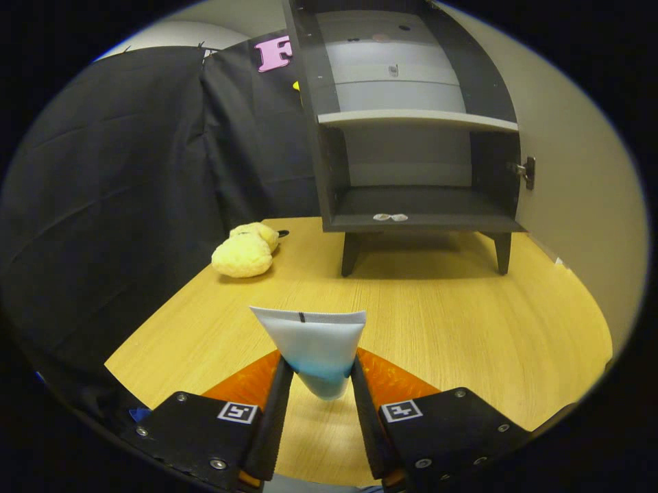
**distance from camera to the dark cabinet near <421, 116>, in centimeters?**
Approximately 28.4cm

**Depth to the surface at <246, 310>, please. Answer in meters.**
Approximately 0.371m

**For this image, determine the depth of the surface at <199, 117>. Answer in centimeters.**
Approximately 75.0cm

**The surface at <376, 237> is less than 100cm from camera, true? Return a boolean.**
True

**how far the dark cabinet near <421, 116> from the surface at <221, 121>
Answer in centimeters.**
Approximately 88.6cm

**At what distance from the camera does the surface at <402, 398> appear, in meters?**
Approximately 0.069m

